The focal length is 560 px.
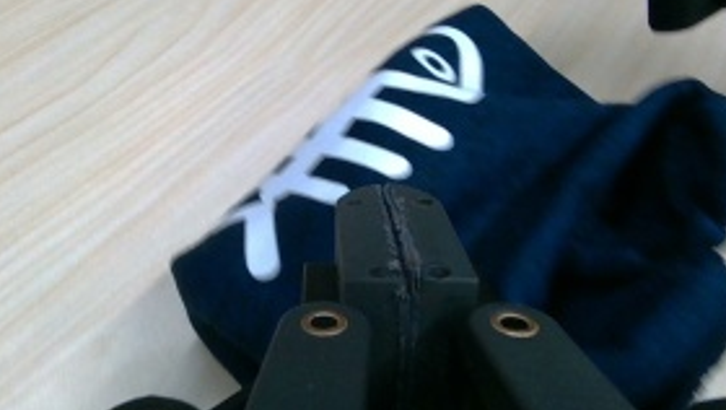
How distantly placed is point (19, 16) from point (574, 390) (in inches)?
12.78

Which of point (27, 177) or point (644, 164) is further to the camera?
point (27, 177)

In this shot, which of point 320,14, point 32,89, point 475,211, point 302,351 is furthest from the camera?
point 320,14

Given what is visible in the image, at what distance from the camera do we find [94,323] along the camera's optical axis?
206 millimetres

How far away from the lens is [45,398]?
0.624 feet

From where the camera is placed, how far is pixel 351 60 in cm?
30.5

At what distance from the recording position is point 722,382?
23.8 cm

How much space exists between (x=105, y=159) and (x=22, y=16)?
109 mm

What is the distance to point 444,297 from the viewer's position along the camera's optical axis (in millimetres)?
81

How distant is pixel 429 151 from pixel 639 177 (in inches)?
2.79

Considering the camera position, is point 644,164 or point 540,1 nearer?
point 644,164

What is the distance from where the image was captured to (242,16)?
12.18 inches

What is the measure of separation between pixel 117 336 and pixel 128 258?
32mm

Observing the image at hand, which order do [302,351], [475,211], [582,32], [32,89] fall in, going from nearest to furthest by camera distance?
[302,351], [475,211], [32,89], [582,32]

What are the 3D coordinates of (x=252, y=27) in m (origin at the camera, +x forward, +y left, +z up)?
(0.307, 0.061, 0.099)

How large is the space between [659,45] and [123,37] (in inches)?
12.57

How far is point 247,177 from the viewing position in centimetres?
25.3

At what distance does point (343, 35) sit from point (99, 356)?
0.208 metres

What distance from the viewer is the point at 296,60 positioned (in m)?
0.298

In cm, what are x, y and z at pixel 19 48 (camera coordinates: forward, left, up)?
(27.2, 17.4, 8.0)

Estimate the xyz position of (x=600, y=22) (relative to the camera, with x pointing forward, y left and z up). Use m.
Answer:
(0.361, -0.150, 0.116)

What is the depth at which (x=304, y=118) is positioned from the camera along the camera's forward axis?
277mm

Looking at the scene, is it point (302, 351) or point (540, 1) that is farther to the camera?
point (540, 1)
